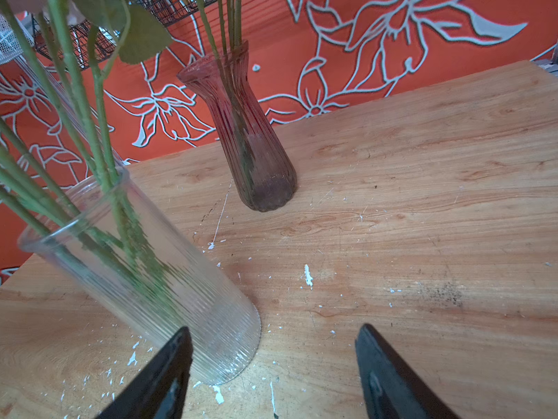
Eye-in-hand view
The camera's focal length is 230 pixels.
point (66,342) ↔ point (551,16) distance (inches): 36.8
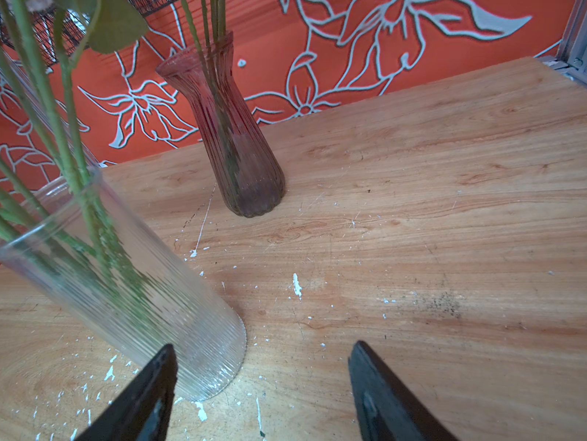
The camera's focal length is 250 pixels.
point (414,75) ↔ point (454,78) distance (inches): 2.7
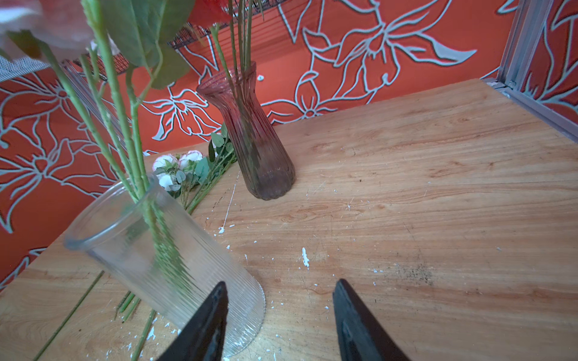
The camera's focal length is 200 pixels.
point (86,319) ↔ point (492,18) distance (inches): 36.7
